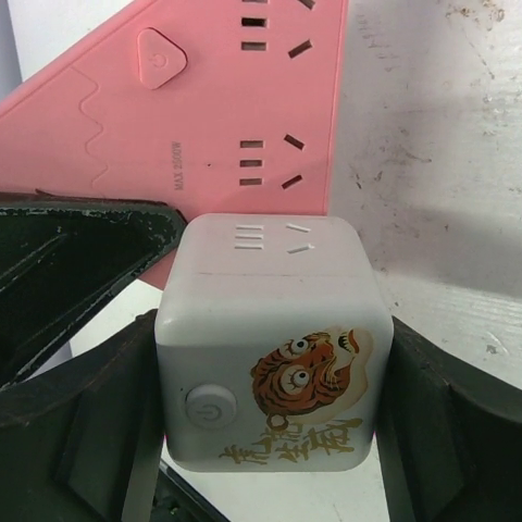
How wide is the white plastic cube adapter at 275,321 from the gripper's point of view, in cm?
5.4 cm

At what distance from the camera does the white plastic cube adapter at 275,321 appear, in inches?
4.2 in

